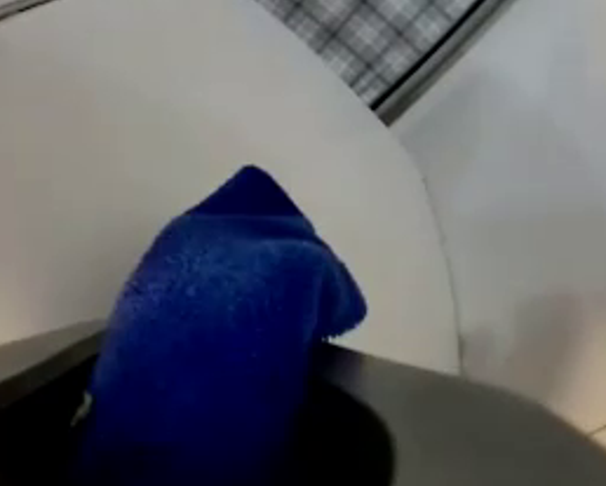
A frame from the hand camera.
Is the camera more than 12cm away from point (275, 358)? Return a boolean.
False
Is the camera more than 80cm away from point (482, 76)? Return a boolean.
False
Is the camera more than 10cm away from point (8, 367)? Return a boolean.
False
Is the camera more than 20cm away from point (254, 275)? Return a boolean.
False
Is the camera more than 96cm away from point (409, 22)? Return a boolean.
False
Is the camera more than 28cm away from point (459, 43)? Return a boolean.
True
